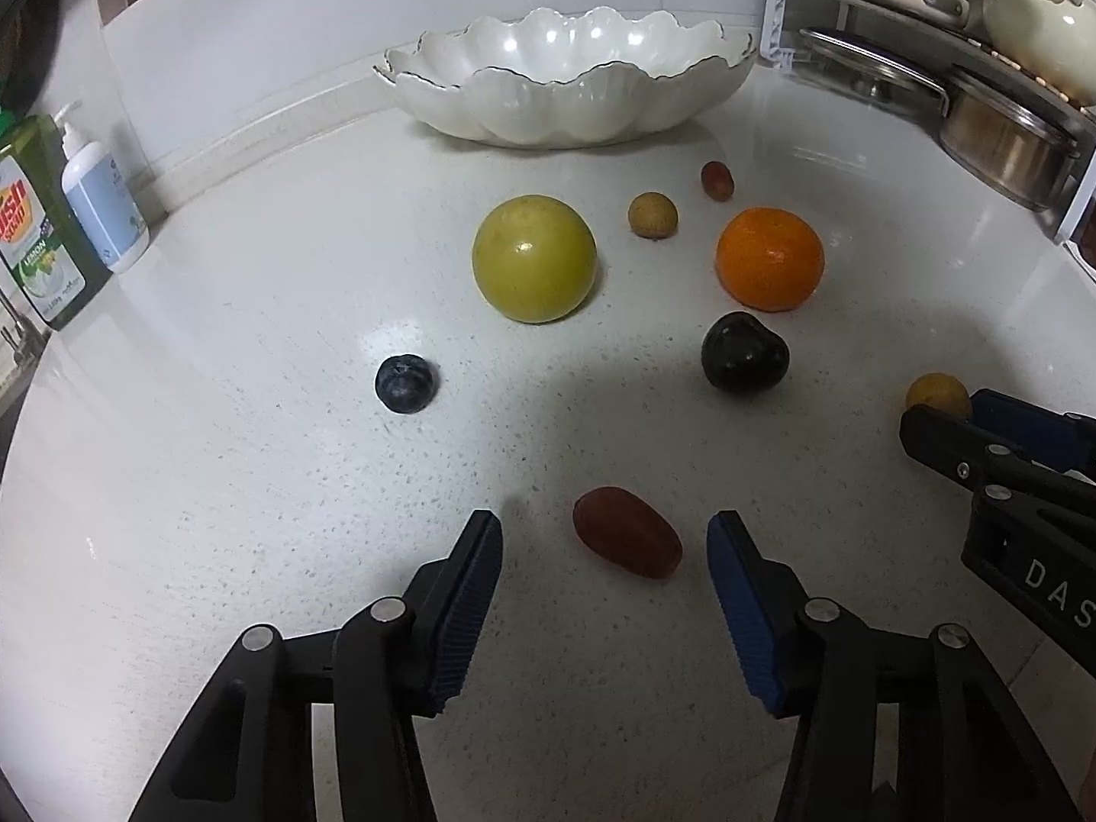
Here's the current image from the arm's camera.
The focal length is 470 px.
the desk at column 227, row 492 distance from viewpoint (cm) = 13.9
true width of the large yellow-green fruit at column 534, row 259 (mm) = 47
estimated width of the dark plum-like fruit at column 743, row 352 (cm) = 2.9
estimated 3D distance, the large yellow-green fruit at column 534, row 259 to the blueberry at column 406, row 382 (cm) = 6.2
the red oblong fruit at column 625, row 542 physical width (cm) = 1.9
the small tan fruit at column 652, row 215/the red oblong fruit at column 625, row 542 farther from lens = small tan fruit
